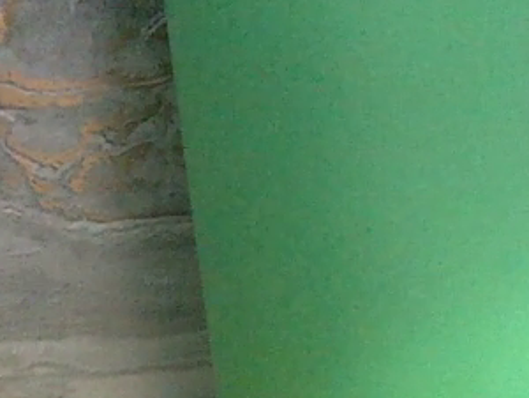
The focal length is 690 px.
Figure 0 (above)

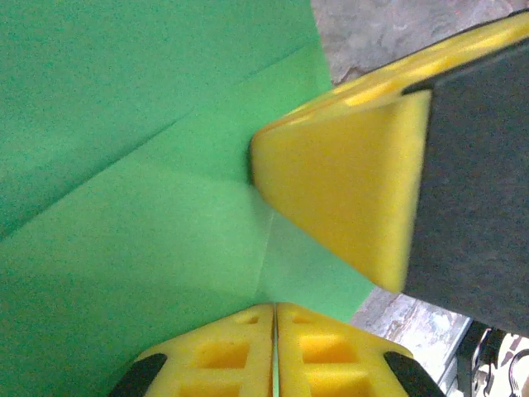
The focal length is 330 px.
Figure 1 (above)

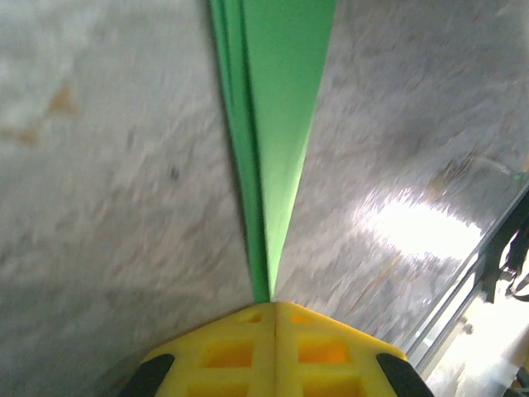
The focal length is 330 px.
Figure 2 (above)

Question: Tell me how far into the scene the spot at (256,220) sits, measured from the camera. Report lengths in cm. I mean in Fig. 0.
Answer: about 7.9 centimeters

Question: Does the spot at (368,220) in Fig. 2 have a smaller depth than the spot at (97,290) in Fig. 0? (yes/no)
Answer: no

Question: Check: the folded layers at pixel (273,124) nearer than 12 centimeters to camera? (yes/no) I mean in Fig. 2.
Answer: yes

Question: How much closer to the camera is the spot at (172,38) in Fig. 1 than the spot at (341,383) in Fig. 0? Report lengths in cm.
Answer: 2.3 centimeters

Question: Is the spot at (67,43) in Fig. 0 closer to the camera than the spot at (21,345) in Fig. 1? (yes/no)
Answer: no

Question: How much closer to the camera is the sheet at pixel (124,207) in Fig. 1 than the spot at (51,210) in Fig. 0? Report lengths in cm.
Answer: 2.7 centimeters

